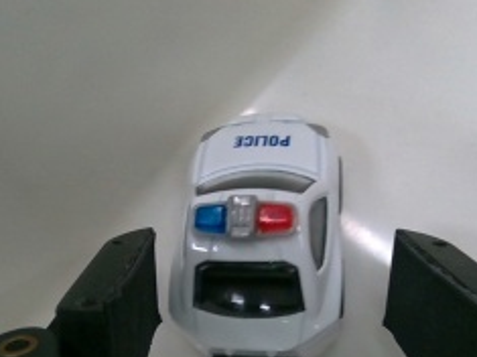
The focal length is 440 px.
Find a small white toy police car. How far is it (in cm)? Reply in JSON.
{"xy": [258, 262], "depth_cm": 9.1}
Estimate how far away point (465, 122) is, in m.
0.123
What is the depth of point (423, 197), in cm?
12.1
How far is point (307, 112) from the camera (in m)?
0.132
